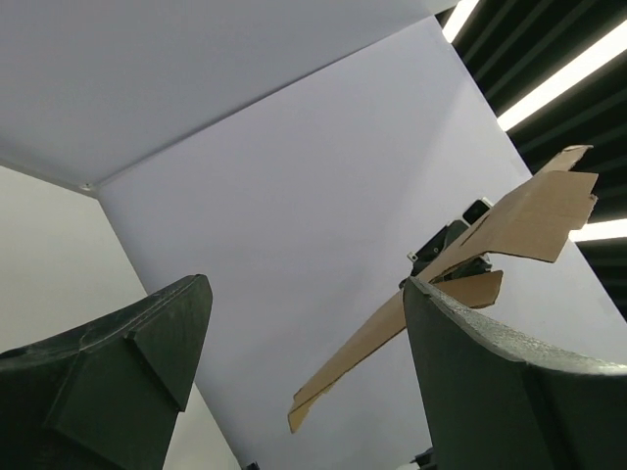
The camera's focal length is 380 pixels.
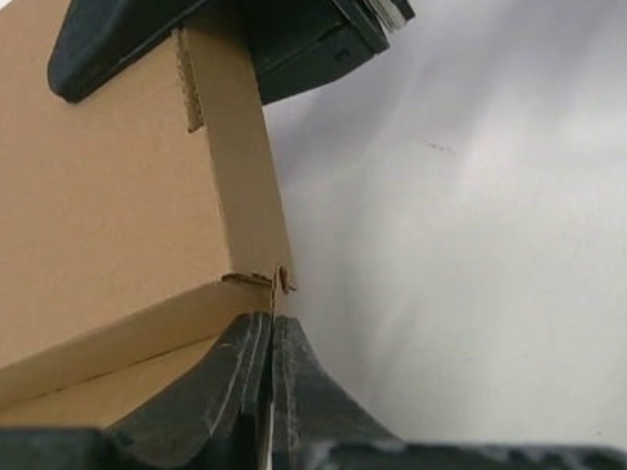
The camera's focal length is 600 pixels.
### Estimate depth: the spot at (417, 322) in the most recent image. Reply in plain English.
Seen from the camera, the spot at (417, 322) in the most recent image lies at a depth of 0.226 m.

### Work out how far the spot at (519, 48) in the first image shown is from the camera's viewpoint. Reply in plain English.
The range from the camera to the spot at (519, 48) in the first image shown is 2.408 m.

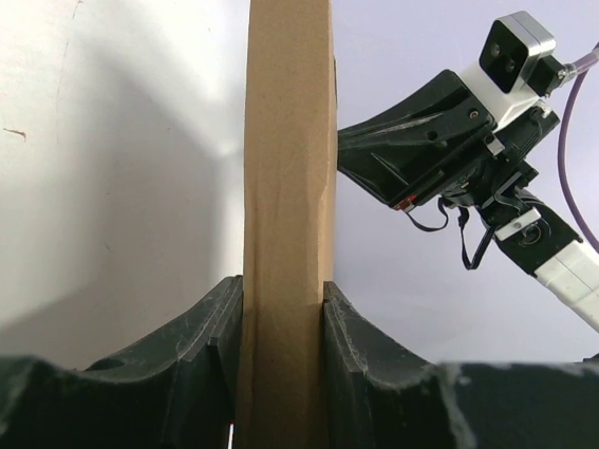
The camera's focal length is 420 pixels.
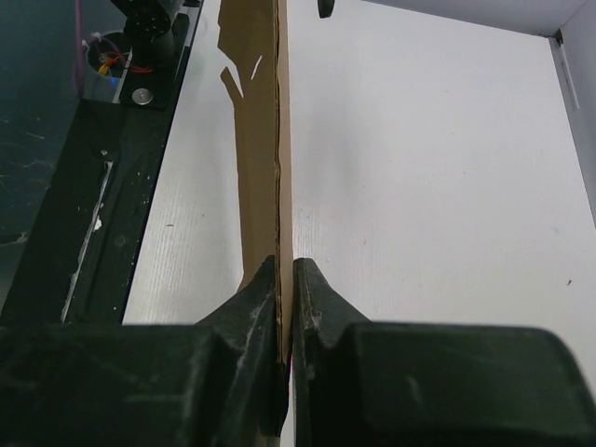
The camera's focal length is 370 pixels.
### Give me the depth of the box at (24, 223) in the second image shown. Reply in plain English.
The distance between the camera and the box at (24, 223) in the second image shown comes out to 0.176 m.

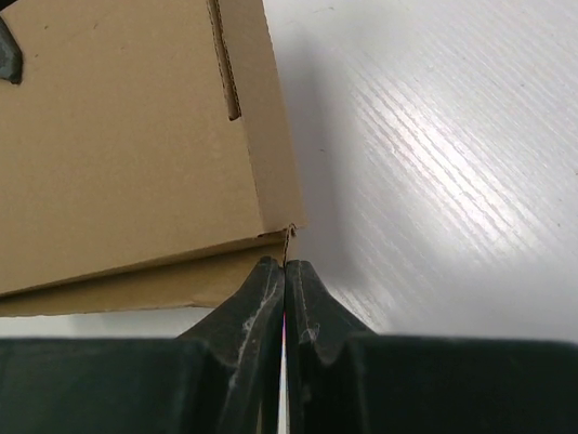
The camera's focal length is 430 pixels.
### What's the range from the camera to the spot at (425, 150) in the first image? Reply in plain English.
The range from the camera to the spot at (425, 150) in the first image is 0.939 m.

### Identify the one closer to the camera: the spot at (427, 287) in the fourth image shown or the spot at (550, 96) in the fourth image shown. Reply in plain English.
The nearer to the camera, of the spot at (427, 287) in the fourth image shown and the spot at (550, 96) in the fourth image shown, is the spot at (427, 287) in the fourth image shown.

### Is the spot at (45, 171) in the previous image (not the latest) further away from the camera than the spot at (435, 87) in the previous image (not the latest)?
No

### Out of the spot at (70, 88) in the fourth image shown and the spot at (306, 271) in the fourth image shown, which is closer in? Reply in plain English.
For the spot at (70, 88) in the fourth image shown versus the spot at (306, 271) in the fourth image shown, closer to the camera is the spot at (306, 271) in the fourth image shown.

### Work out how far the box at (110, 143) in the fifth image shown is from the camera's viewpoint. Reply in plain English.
The range from the camera to the box at (110, 143) in the fifth image shown is 0.170 m.

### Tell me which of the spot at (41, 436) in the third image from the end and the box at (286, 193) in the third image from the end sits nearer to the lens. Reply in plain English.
Between the box at (286, 193) in the third image from the end and the spot at (41, 436) in the third image from the end, the nearer to the camera turns out to be the spot at (41, 436) in the third image from the end.

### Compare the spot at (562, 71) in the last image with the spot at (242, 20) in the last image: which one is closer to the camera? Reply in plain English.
Of the spot at (562, 71) in the last image and the spot at (242, 20) in the last image, nearest the camera position is the spot at (242, 20) in the last image.

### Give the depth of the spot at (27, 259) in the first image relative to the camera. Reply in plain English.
From where the picture was taken, the spot at (27, 259) in the first image is about 0.543 m away.

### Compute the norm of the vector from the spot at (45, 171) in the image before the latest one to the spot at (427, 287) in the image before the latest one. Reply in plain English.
The distance from the spot at (45, 171) in the image before the latest one to the spot at (427, 287) in the image before the latest one is 0.549 m.

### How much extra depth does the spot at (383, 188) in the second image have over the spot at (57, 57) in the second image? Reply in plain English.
The camera's distance to the spot at (383, 188) in the second image is greater than its distance to the spot at (57, 57) in the second image by 0.090 m.

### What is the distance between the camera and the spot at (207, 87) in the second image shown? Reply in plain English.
Seen from the camera, the spot at (207, 87) in the second image shown lies at a depth of 0.164 m.

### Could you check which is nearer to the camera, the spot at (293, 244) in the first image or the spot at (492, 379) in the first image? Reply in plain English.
The nearer to the camera, of the spot at (293, 244) in the first image and the spot at (492, 379) in the first image, is the spot at (492, 379) in the first image.

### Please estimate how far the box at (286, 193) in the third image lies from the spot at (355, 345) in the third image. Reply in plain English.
The distance from the box at (286, 193) in the third image to the spot at (355, 345) in the third image is 0.058 m.

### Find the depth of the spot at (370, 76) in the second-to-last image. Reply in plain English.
Looking through the camera, the spot at (370, 76) in the second-to-last image is about 0.642 m away.

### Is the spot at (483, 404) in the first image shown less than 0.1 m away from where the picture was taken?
Yes

